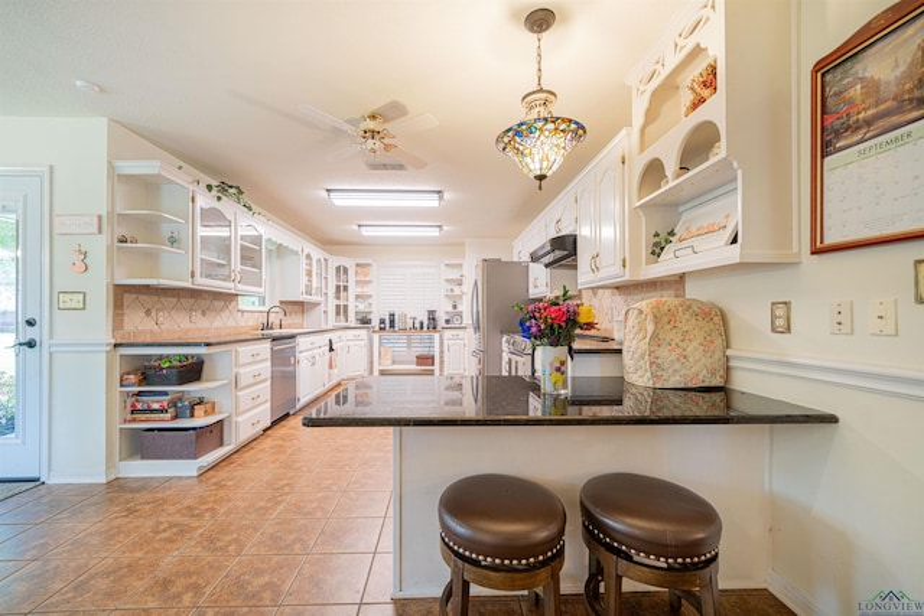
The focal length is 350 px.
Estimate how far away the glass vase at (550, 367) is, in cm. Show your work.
Endpoints: (552, 346), (552, 394)
Real size ≈ 20.0 cm
Apparent size = 394 - 346 = 48 px
Depth = focal length · real size / apparent size = 350 · 20.0 / 48 = 145.8 cm
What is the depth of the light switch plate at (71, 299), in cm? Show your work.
Endpoints: (57, 301), (85, 301)
Real size ≈ 19.7 cm
Apparent size = 85 - 57 = 28 px
Depth = focal length · real size / apparent size = 350 · 19.7 / 28 = 246.2 cm
